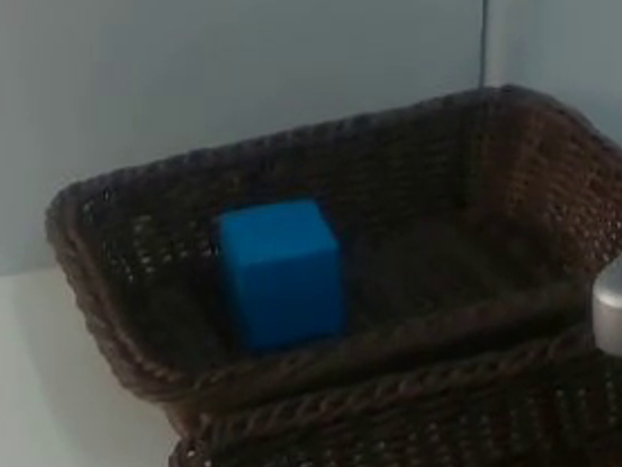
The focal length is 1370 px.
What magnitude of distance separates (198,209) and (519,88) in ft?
0.639

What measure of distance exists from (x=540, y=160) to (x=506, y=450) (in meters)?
0.215

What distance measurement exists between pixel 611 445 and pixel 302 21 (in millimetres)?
277

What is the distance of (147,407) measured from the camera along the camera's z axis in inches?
26.48

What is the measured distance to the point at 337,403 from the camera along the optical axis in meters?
0.575

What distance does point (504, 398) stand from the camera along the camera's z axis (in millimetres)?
593

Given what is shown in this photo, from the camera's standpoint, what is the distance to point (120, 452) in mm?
646

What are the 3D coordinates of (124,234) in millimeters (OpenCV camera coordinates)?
(-97, 1, 718)

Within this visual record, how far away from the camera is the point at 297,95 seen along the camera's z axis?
2.494 feet

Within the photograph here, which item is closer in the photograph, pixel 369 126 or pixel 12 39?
pixel 12 39

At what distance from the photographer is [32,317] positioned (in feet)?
2.423

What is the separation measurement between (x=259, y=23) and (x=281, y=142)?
0.204ft

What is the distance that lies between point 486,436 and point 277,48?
0.836ft

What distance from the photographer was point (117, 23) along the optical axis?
710mm

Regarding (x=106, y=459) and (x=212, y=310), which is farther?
(x=212, y=310)

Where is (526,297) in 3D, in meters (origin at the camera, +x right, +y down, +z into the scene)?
(0.097, 0.029, 0.621)

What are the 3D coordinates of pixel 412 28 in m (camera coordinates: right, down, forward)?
(0.054, -0.110, 0.758)

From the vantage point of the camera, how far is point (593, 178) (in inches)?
28.61

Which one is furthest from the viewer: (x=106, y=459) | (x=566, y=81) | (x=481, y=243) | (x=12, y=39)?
(x=566, y=81)

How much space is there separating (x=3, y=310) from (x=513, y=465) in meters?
0.300

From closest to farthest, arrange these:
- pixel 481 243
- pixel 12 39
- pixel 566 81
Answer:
pixel 12 39
pixel 481 243
pixel 566 81

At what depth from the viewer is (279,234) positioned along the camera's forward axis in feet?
2.190

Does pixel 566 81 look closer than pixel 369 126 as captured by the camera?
No
